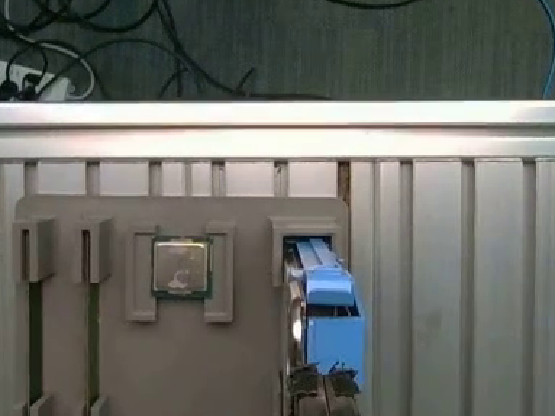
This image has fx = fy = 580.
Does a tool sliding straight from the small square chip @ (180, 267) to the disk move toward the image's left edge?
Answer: no
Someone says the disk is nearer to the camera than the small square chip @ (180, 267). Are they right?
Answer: yes
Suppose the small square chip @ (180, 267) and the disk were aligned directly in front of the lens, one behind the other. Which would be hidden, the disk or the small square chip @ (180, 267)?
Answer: the small square chip
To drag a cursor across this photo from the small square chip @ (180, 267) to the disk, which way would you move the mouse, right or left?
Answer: right
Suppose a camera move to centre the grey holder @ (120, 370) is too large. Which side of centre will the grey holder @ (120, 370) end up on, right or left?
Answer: right
